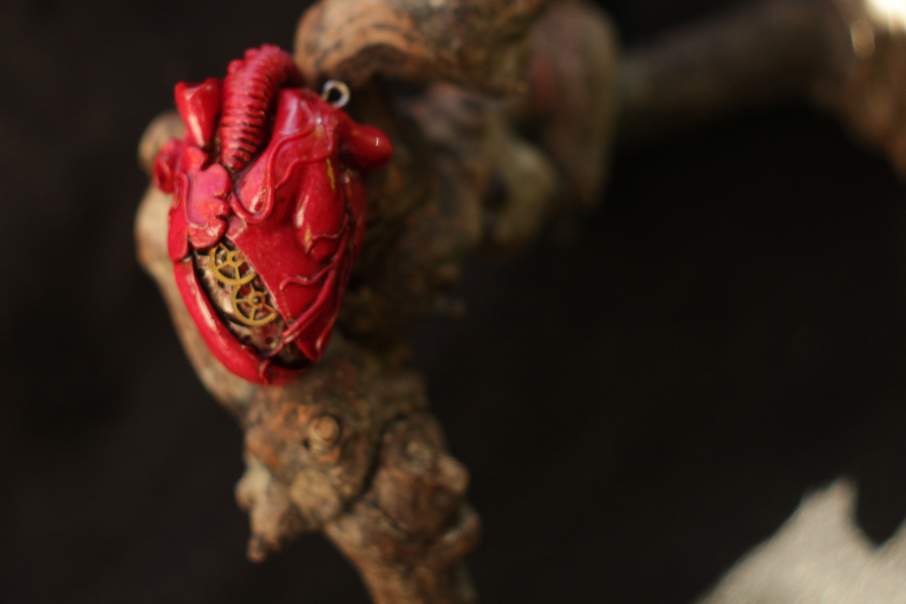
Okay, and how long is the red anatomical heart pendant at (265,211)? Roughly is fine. Around 4 cm
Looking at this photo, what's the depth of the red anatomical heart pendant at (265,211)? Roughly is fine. Around 15 cm
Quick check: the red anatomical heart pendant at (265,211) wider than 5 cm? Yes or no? No
